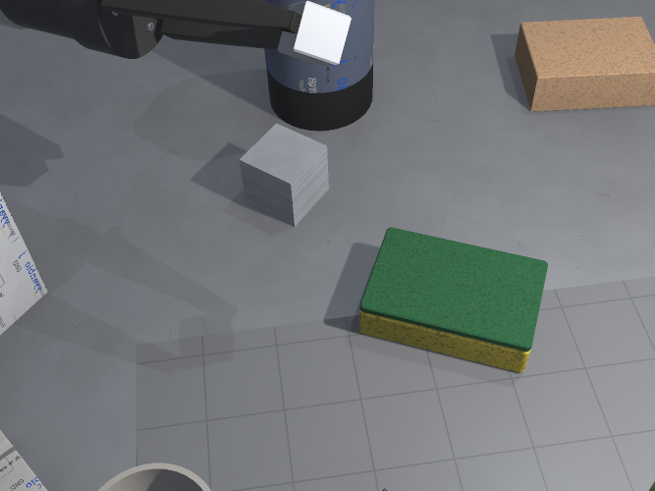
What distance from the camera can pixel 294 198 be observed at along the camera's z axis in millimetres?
606

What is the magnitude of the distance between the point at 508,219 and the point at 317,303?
159 mm

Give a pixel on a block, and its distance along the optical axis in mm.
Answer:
[285, 174], 598 mm

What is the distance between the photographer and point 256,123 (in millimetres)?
701

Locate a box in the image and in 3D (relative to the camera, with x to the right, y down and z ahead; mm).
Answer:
(588, 64), at (211, -146, 682)

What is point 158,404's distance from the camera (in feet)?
1.75

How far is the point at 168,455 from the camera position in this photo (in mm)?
511

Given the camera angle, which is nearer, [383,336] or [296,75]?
[383,336]

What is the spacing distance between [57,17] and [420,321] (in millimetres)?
281

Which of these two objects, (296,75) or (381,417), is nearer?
(381,417)

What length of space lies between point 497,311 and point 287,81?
0.840ft

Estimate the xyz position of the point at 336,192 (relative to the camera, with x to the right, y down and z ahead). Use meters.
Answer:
(0.007, -0.040, 0.648)

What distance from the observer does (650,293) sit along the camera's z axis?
57.8 centimetres

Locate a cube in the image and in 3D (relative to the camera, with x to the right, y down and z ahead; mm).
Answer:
[316, 34], at (-5, -107, 429)

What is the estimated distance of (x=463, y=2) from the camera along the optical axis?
2.632 ft

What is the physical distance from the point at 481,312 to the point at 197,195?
0.24 meters

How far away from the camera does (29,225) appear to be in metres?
0.64

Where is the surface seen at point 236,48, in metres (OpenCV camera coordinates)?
(-0.083, -0.179, 0.767)

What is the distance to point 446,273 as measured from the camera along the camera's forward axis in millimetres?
554

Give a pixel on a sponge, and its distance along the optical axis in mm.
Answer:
(454, 299), 540 mm
